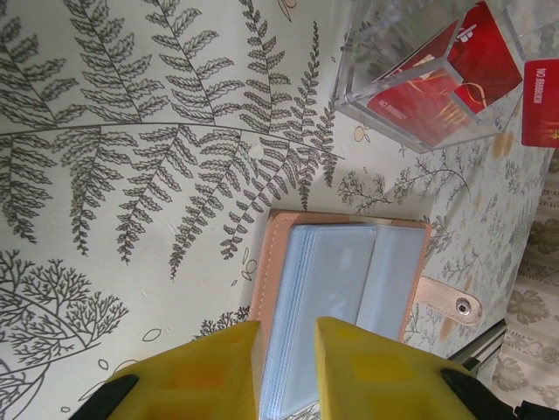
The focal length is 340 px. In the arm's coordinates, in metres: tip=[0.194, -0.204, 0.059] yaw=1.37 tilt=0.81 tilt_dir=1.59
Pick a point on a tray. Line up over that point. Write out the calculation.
Tray: at (385, 40)
Where the gripper would land: (197, 279)
Error right in the picture ≈ 0.098 m
Error up in the picture ≈ 0.089 m
Picture right, in the arm's axes = (cos(yaw), sin(yaw)) = (cos(1.37), sin(1.37)) = (0.199, 0.980)
Picture up, in the arm's axes = (-sin(yaw), cos(yaw)) = (-0.980, 0.199)
Move = error right · picture right + error up · picture up = 0.098 · (0.199, 0.980) + 0.089 · (-0.980, 0.199) = (-0.068, 0.114) m
Goal = tip + move = (0.194, -0.204) + (-0.068, 0.114) = (0.126, -0.090) m
Length of the move = √((-0.068)² + 0.114²) = 0.133 m
Lined up before moving (within 0.02 m)? 0.133 ≥ 0.02, so no
